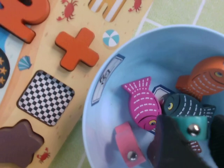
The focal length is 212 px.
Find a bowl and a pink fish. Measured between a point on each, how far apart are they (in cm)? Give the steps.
Bowl: at (105, 115), depth: about 16.1 cm
Pink fish: at (141, 102), depth: about 15.4 cm
Gap in the image plane: about 2.9 cm
Depth gap = 16.1 - 15.4 = 0.7 cm
Straight-line distance = sqrt(gap in the image plane^2 + depth gap^2) = sqrt(2.9^2 + 0.7^2) = 3.0 cm
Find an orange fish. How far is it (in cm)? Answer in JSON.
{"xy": [206, 78], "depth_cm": 14.0}
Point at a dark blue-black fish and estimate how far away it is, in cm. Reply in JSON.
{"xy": [183, 105], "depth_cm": 15.2}
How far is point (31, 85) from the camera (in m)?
0.167
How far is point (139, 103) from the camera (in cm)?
15.4
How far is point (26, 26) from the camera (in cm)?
16.4
